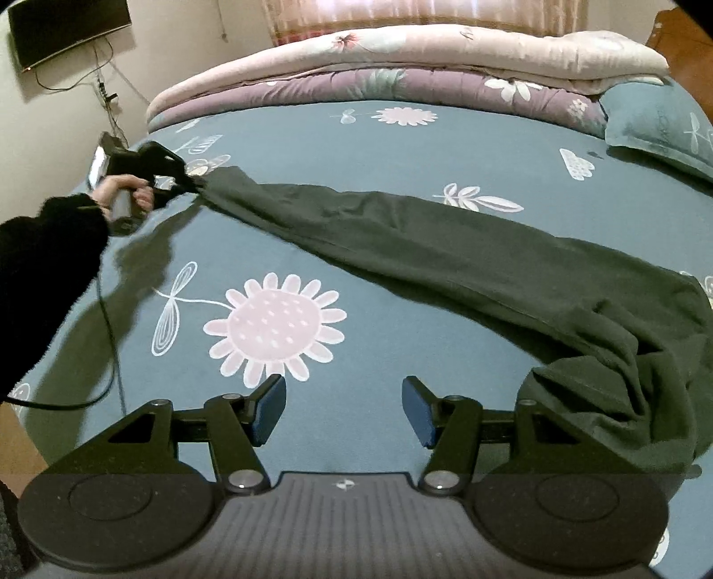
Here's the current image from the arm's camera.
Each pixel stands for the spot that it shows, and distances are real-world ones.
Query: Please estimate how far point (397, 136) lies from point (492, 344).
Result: 0.489 meters
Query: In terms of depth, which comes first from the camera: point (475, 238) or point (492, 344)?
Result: point (492, 344)
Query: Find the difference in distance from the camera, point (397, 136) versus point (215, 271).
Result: 0.205 meters
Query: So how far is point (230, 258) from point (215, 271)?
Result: 0.026 meters
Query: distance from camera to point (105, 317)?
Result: 0.361 meters
